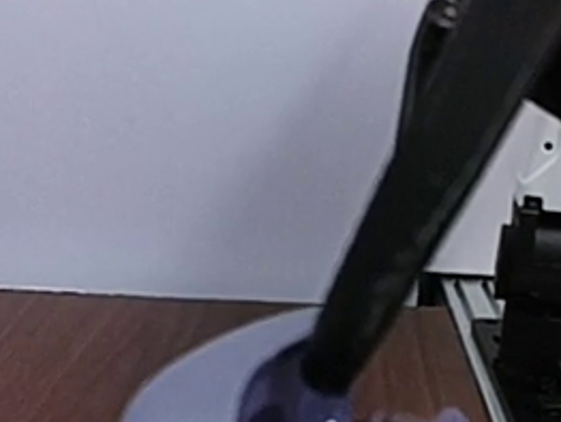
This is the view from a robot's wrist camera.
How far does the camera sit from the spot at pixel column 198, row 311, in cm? 65.8cm.
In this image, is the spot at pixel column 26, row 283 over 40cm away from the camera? Yes.
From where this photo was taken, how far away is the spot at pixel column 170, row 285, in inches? 29.6in.
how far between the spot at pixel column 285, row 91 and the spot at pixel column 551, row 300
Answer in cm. 33.4cm.
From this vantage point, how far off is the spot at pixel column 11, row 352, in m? 0.573m.
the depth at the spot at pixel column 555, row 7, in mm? 59mm.
